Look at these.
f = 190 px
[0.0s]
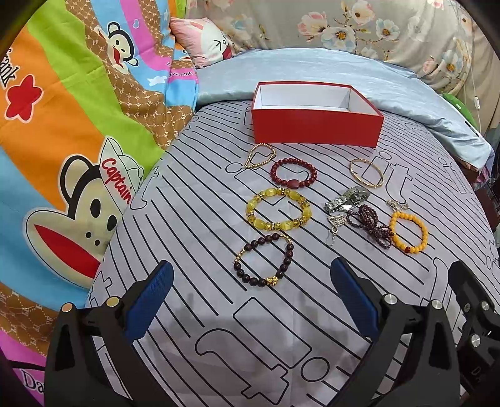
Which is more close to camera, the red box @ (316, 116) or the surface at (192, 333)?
It looks like the surface at (192, 333) is nearer.
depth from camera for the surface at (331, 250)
18.8 cm.
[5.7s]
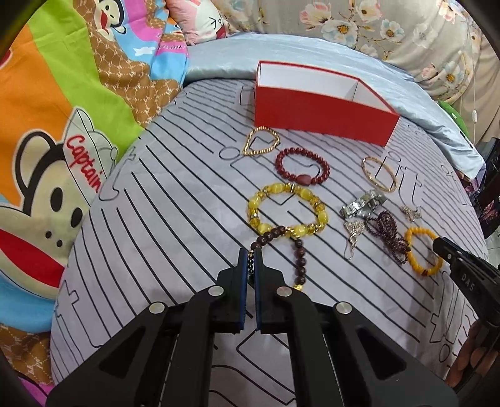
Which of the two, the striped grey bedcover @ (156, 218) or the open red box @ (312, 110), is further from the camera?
Looks like the open red box.
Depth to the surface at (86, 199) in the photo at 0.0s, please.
19.2 cm.
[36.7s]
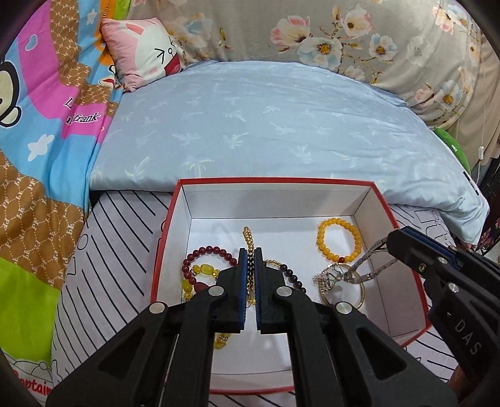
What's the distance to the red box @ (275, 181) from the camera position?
I'd estimate 19.6 cm.
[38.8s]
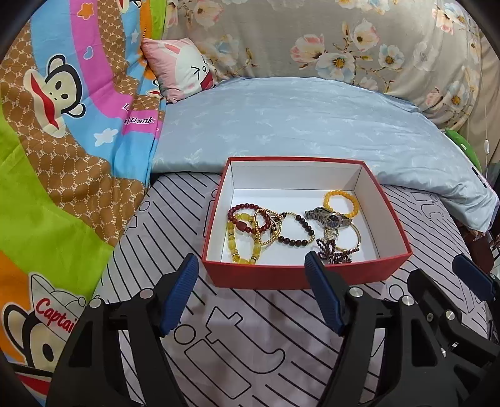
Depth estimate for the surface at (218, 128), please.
Estimated at 44.3 cm.
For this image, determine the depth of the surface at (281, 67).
I'd estimate 83.3 cm.
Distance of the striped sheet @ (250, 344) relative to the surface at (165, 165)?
34.5 cm or so.
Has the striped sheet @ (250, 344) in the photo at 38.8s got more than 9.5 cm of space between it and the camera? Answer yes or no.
Yes
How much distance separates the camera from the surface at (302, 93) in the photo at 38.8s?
I'd say 69.7 cm.
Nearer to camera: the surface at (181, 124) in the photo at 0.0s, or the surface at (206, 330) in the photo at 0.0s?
Should be the surface at (206, 330) in the photo at 0.0s.
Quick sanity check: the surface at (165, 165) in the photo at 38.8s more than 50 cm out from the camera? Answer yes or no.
No
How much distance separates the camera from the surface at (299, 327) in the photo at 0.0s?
Around 14.3 cm.
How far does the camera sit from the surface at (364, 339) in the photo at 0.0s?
Maybe 12.0 cm.
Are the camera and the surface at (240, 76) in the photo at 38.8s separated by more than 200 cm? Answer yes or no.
No
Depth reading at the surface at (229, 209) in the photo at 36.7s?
It's about 22.2 cm away.
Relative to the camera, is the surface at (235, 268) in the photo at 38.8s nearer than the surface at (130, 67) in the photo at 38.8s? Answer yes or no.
Yes
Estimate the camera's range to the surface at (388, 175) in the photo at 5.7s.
It's about 22.1 cm away.
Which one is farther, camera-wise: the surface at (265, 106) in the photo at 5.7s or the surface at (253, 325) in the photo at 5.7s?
The surface at (265, 106) in the photo at 5.7s is farther.
